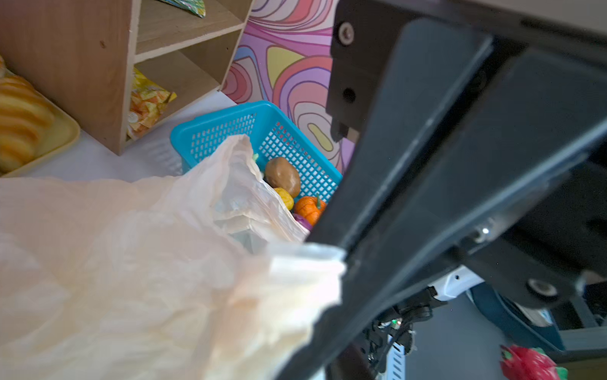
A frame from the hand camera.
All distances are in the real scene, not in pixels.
Distance from point (240,53) to point (231,120)? Roughly is fine.
11 in
Give me the range from the camera to point (131,108). Roughly is fine.
16 in
Give the depth of point (231,120) relative to the camera. Roughly is fine.
18 in
If you measured straight from point (438,295) to point (438,5) with a ruler, what would you get? Roughly is fine.
17 in
Say the depth of point (43,106). Roughly is fine.
13 in
Compute the depth difference, point (240,53) minus point (438,5). Roughly is fine.
23 in
What's the length of the vector from point (43,106) to point (131,108)? Roughly is fine.
4 in
Point (32,48) — depth? Roughly is fine.
13 in
